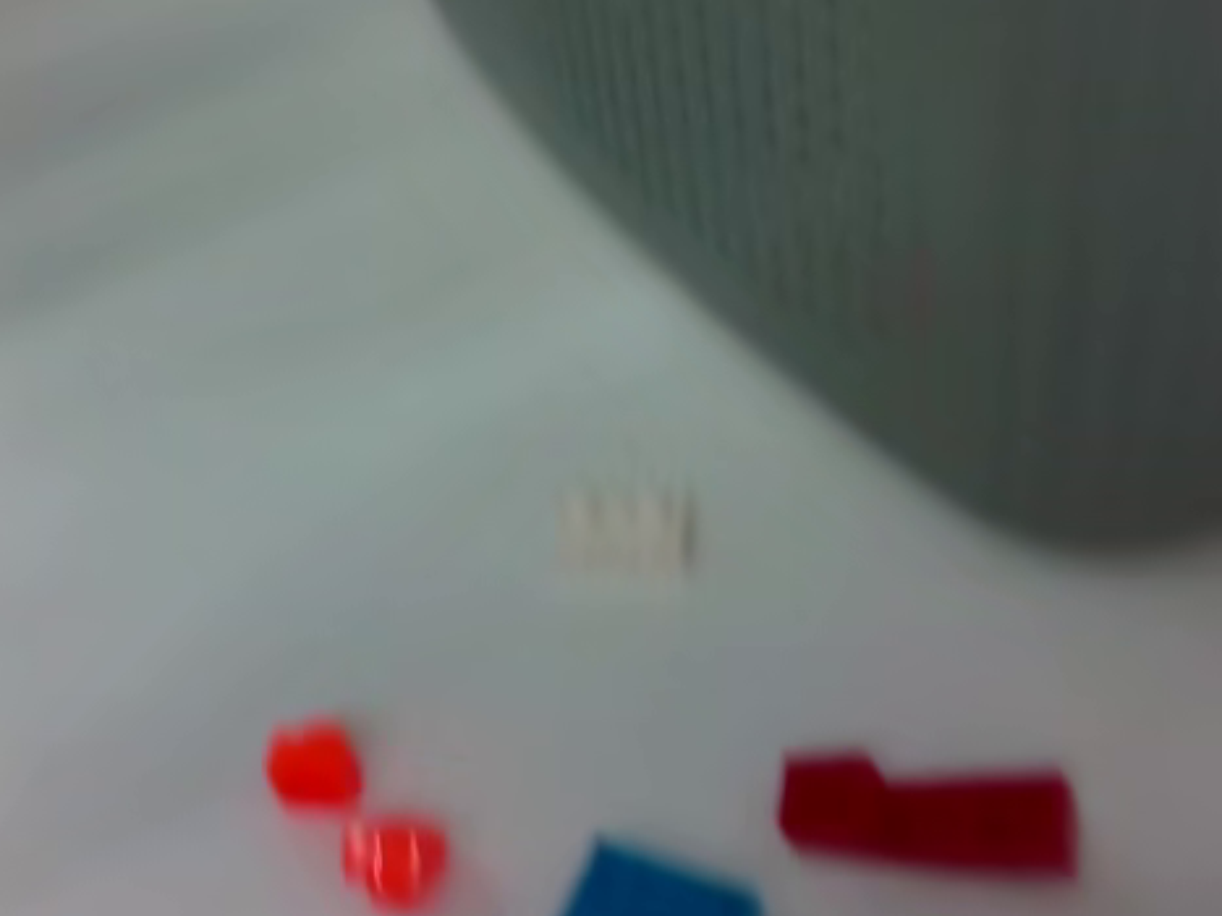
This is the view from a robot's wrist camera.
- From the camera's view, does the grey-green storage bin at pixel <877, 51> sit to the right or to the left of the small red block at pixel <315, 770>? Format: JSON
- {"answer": "right"}
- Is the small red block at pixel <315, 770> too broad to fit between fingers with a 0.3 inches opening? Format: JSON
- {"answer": true}
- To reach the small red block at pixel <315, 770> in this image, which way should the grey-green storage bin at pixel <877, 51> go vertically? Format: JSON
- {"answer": "down"}
